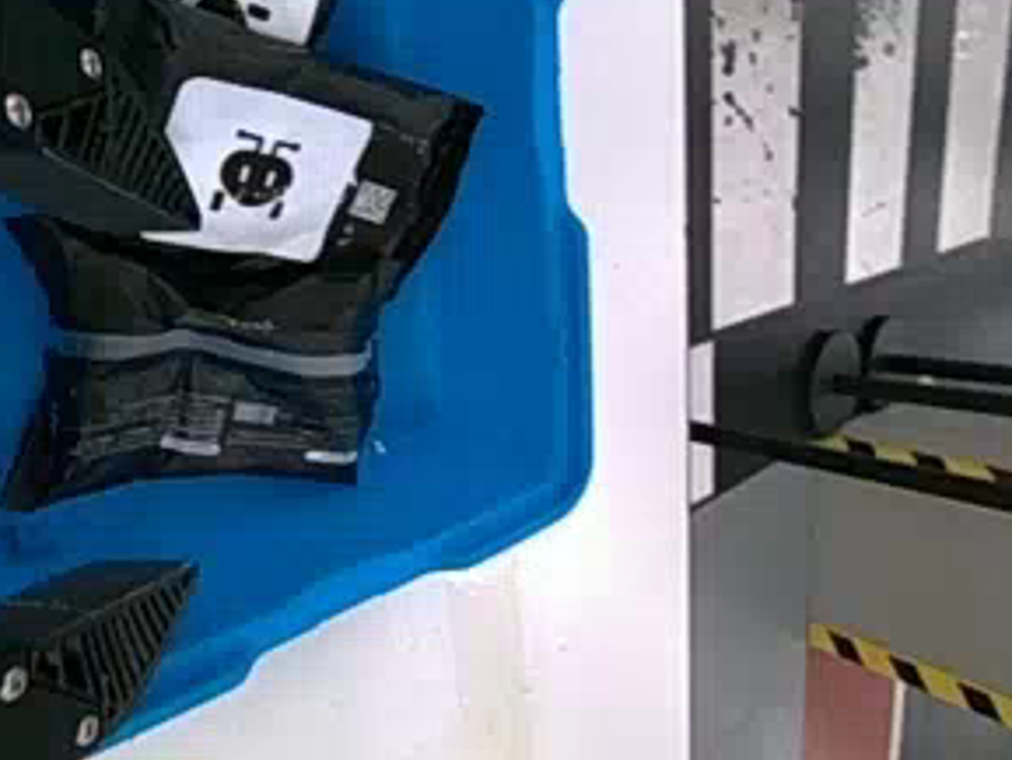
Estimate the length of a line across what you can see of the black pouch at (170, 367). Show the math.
Physical size ≈ 10.3 cm
Endpoints: (50, 364), (376, 373)
Size in the image = √((376 − 50)² + (373 − 364)²) = 326 px
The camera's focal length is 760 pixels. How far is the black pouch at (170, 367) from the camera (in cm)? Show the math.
Distance from the camera = focal length × physical size / size in the image = 760 × 10.3 / 326 = 24.0 cm
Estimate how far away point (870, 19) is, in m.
2.143
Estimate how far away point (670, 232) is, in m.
0.450
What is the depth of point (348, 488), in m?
0.306
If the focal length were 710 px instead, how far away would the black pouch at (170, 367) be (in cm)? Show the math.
Distance from the camera = focal length × physical size / size in the image = 710 × 10.3 / 326 = 22.4 cm
